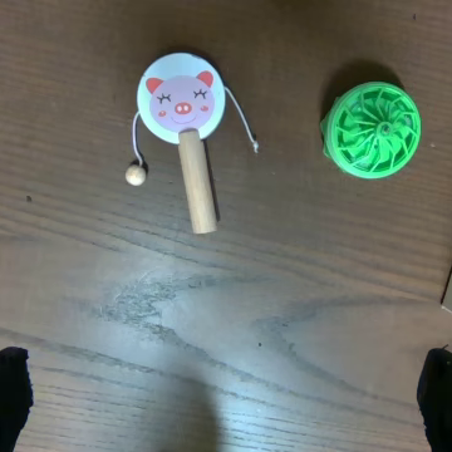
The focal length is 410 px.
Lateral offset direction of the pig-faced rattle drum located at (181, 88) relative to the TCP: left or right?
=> left
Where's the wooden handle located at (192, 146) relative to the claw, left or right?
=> left
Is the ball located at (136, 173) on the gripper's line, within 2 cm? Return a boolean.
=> False
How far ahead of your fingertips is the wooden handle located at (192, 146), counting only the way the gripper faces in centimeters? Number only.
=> 15.6
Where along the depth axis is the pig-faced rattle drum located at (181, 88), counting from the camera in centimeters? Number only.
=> 22.8
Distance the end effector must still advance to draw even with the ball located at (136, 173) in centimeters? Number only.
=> 15.7
